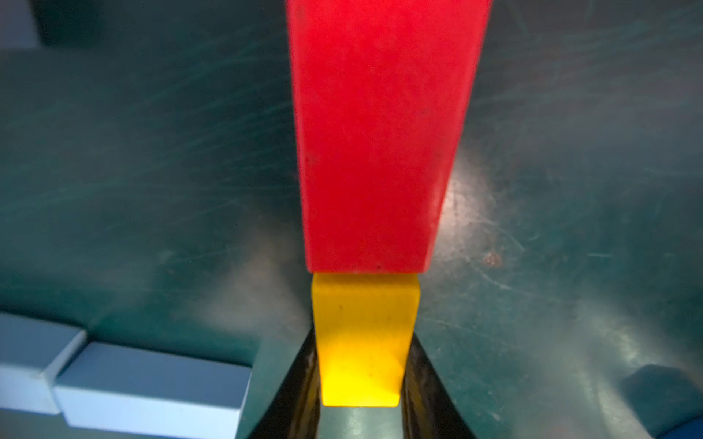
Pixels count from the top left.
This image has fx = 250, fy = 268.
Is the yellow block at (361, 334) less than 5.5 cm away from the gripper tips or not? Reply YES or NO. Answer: YES
